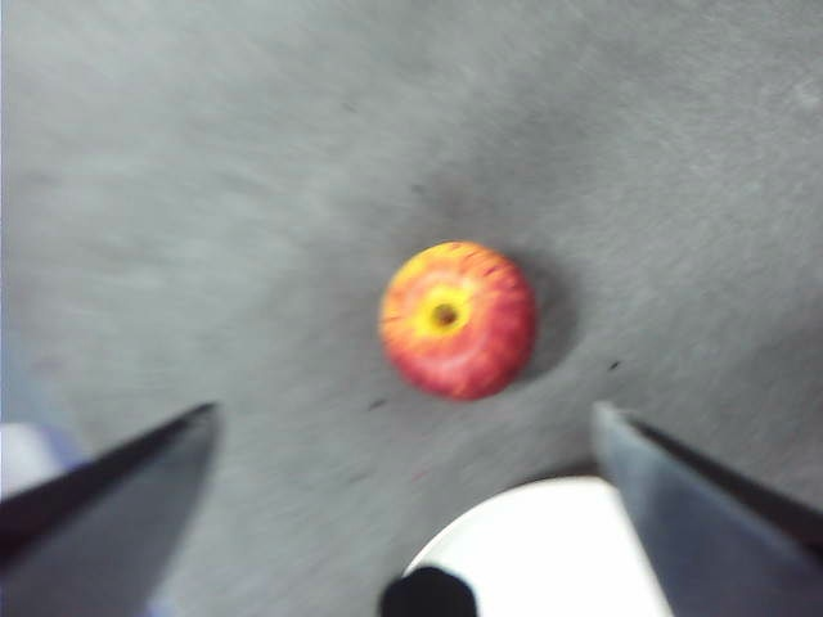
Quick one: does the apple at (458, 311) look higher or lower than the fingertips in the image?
higher
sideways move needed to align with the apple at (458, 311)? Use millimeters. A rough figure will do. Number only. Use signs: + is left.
-16
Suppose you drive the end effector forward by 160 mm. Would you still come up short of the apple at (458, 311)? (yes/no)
no
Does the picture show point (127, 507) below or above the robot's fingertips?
below
